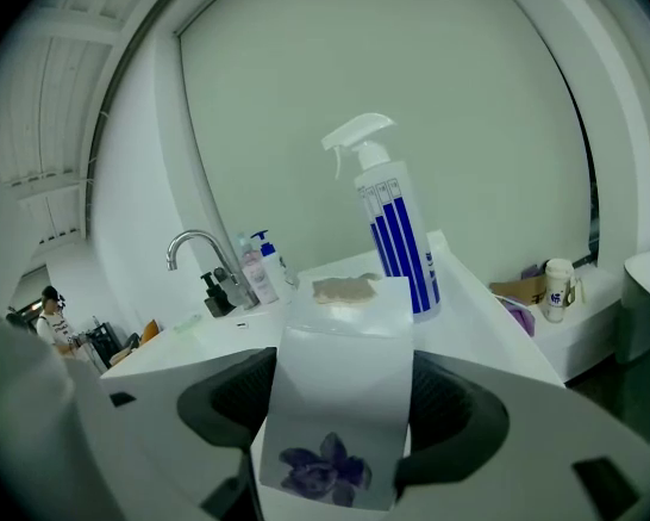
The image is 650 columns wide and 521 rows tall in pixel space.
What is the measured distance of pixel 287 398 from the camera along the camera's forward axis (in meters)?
0.073

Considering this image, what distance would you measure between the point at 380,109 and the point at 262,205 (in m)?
0.518

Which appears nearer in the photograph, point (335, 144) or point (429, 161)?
point (335, 144)

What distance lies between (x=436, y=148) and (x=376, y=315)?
580 millimetres

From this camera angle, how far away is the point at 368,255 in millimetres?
382

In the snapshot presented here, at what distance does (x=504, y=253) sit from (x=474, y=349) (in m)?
0.591

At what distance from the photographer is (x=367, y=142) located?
6.51 inches

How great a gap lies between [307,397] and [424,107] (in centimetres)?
67.7

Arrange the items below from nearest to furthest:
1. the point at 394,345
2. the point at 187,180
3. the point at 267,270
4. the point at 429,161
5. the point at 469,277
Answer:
the point at 394,345, the point at 469,277, the point at 267,270, the point at 429,161, the point at 187,180

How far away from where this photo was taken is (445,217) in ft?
1.579

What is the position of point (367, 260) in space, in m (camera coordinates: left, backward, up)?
(-0.091, -0.382, 0.000)

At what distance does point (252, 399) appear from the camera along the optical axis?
6.4cm

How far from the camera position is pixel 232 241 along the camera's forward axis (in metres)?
0.757

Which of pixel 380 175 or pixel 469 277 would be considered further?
pixel 469 277

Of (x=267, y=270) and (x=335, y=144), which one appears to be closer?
(x=335, y=144)

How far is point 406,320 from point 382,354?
0.82 inches

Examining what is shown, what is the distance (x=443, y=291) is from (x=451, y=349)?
0.094 meters

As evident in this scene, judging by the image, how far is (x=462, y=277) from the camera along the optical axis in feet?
0.647

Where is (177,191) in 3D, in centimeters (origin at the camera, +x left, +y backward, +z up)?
(59.6, -59.7, 27.7)

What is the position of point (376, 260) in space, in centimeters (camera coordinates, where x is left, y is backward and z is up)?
(-11.0, -37.2, 0.0)

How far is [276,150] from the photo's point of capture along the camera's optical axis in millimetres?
569

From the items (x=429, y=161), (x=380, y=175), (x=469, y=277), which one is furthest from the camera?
(x=429, y=161)

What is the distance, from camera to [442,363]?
59mm
